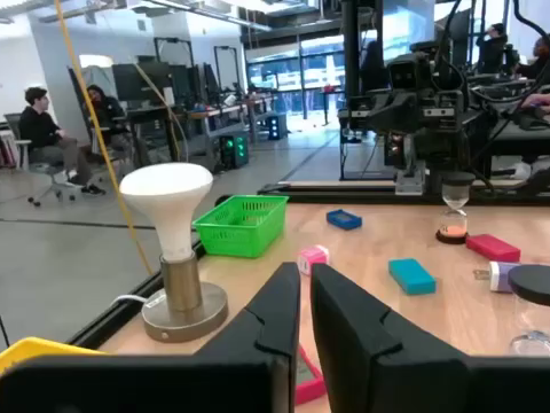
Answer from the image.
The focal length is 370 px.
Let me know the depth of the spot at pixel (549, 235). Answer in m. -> 0.540m
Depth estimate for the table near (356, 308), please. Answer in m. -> 0.076m
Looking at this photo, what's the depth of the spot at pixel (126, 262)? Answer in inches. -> 99.6in
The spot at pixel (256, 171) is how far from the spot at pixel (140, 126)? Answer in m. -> 1.465m
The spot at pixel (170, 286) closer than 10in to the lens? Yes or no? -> no
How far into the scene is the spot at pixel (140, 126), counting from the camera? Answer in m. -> 4.163m
